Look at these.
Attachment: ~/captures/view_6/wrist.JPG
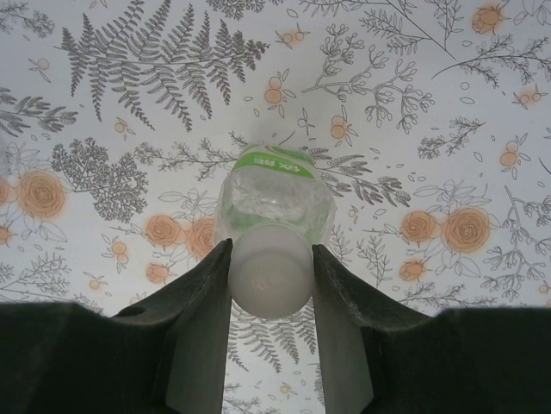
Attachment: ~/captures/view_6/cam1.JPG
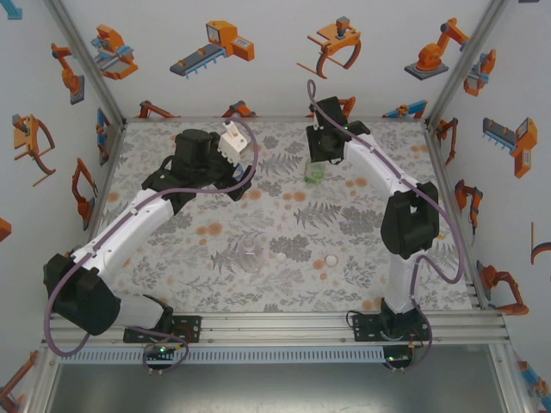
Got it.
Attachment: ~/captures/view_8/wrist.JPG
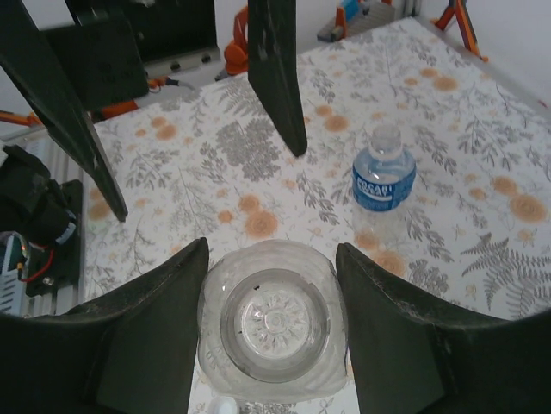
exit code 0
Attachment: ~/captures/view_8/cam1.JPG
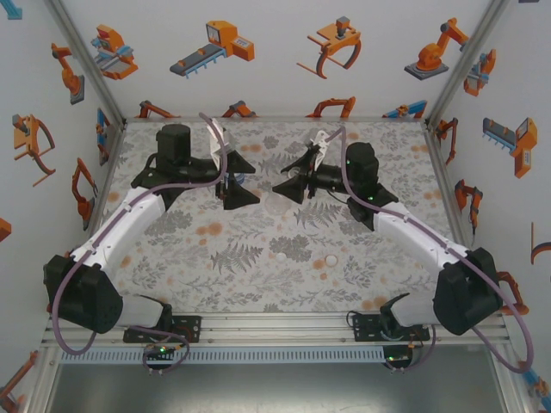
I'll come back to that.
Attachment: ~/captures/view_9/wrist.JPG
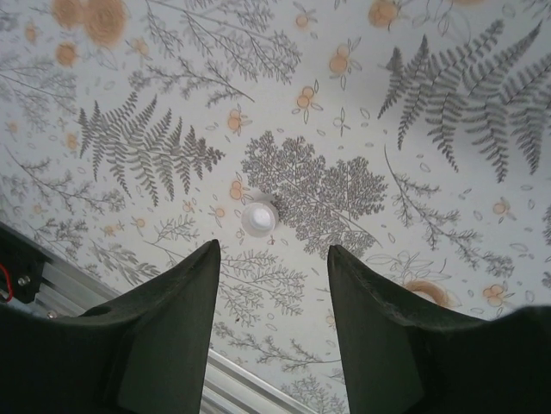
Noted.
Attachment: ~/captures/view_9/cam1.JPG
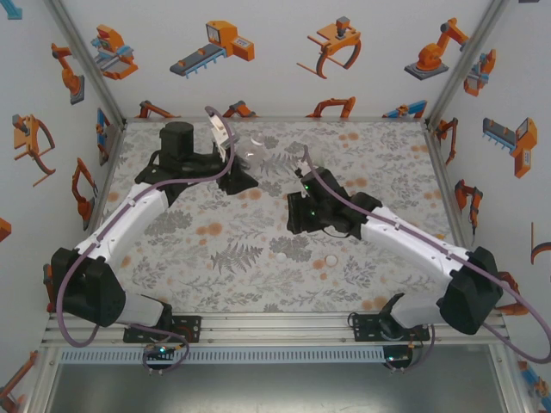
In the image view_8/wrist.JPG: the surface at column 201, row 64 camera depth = 21.0 centimetres
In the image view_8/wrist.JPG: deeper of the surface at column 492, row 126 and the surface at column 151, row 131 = The surface at column 151, row 131
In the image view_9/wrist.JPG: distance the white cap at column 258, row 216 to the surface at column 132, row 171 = 14.0 centimetres
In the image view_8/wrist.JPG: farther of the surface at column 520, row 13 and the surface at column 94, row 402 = The surface at column 520, row 13
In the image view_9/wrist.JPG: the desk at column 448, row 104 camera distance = 23.6 centimetres
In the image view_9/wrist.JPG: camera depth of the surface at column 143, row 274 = 34.8 centimetres
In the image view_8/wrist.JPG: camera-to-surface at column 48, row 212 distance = 46.9 centimetres
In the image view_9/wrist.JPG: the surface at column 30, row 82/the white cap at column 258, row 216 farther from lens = The surface at column 30, row 82
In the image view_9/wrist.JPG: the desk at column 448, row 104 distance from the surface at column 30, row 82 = 38.6 centimetres
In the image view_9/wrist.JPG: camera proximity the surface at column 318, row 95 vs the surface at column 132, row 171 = The surface at column 318, row 95
